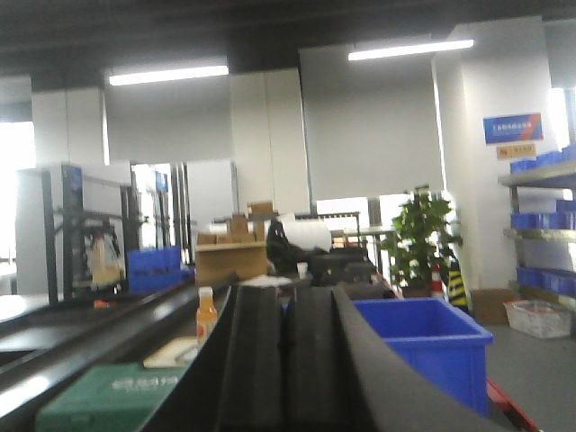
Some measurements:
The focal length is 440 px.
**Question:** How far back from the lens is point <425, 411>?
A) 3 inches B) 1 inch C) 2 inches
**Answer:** A

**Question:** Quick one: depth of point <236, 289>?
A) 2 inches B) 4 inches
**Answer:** B

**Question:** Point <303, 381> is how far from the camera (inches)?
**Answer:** 3 inches.

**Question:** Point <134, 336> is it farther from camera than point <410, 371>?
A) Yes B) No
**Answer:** A

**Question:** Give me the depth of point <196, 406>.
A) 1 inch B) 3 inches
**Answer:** B

